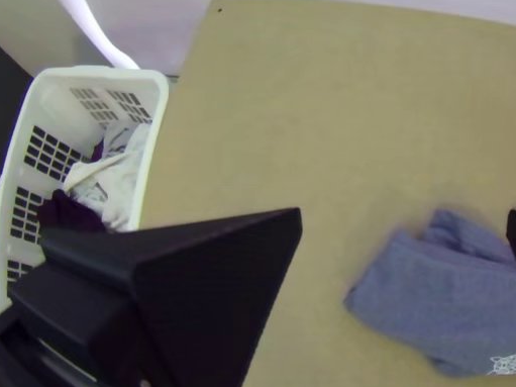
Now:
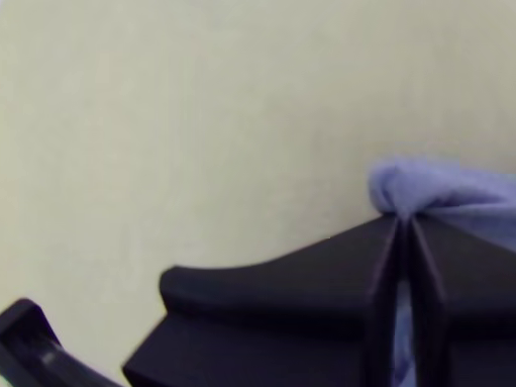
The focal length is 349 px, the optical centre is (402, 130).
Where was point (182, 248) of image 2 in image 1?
[350, 206]
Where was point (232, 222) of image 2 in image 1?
[383, 196]
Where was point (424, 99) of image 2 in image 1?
[497, 147]
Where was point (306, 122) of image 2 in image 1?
[430, 151]
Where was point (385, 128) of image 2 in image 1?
[473, 160]
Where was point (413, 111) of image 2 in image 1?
[490, 153]
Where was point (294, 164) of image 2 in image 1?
[421, 171]
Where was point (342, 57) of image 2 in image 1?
[454, 117]
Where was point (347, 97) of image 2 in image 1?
[454, 140]
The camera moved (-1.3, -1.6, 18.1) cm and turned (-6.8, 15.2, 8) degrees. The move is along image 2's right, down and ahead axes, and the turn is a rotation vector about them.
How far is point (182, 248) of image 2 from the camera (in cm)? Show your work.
In image 1: (350, 206)
Lens distortion: too large to triangulate
Depth by eye ≈ 16.4 cm
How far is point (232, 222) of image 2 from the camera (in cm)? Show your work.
In image 1: (383, 196)
Lens distortion: too large to triangulate
Depth by eye ≈ 17.9 cm
